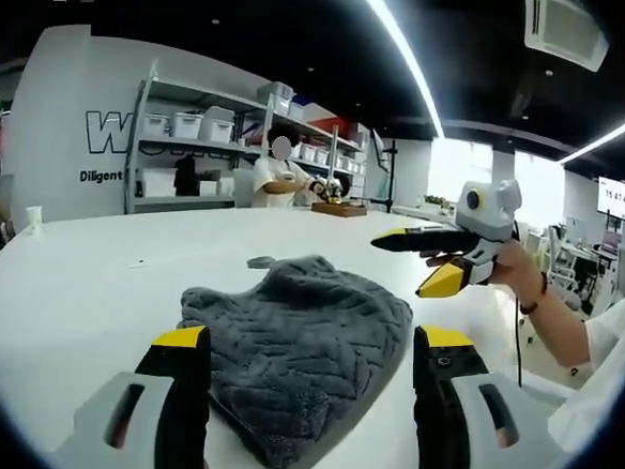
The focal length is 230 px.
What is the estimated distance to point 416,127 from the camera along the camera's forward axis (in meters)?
4.666

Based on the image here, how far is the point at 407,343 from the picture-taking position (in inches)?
9.18

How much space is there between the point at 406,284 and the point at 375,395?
29.1cm

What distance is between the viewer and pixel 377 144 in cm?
193.1

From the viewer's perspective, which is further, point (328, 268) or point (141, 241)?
point (141, 241)

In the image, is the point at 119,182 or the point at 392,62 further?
the point at 392,62

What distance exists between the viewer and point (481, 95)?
246.4 centimetres

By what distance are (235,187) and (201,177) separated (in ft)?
3.637

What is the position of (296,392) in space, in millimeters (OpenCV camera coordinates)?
(-9, 93, 110)

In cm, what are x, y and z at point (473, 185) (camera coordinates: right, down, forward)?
(20.1, -5.9, 22.5)

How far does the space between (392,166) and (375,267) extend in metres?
1.890

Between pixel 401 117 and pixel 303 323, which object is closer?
pixel 303 323

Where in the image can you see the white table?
[79, 294]

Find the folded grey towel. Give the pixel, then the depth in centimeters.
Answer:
(300,342), 16.0 centimeters

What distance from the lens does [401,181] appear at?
5168mm

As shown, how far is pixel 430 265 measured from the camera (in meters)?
0.283

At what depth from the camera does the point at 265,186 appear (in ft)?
4.823

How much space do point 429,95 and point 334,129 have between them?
5.579 ft

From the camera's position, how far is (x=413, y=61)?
1778 millimetres
